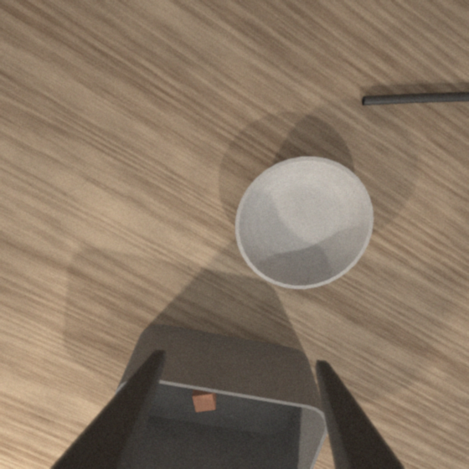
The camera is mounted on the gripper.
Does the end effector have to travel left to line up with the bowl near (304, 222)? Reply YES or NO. NO.
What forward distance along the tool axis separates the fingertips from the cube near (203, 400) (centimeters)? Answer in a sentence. Along where the gripper points, the separation between its tips and the cube near (203, 400) is 16.2 cm.
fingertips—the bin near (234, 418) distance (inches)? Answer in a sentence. Measured from the fingertips, the bin near (234, 418) is 11.5 in away.
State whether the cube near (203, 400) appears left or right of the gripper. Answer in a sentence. Relative to the gripper, the cube near (203, 400) is on the left.
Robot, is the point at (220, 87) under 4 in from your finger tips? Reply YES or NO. NO.
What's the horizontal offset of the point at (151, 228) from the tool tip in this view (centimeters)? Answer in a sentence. Measured left/right from the fingertips, the point at (151, 228) sits 8.1 cm to the left.
